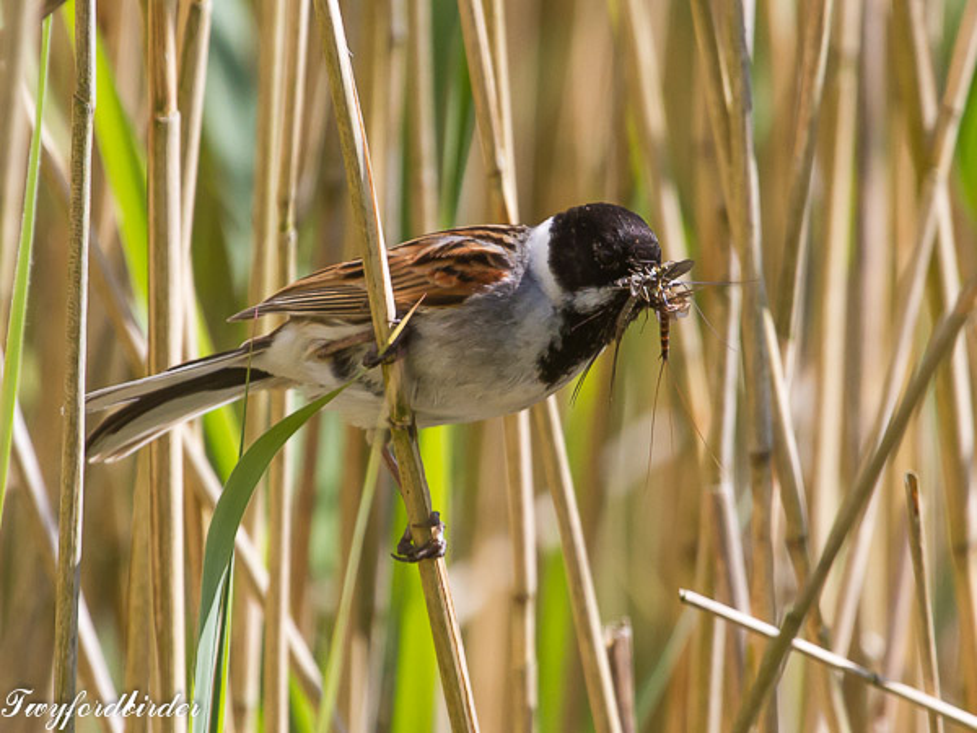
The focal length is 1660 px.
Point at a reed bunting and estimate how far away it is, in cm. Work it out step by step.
Position in the image: (453, 336)
Opposite edges: (92, 409), (687, 263)
Size in the image = √((687 - 92)² + (409 - 263)²) = 613 px
Actual size ≈ 14.3 cm
Distance = focal length × actual size / size in the image = 1660 × 14.3 / 613 = 38.7 cm
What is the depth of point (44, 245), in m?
0.51
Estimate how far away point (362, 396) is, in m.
0.39
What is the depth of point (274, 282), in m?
0.39
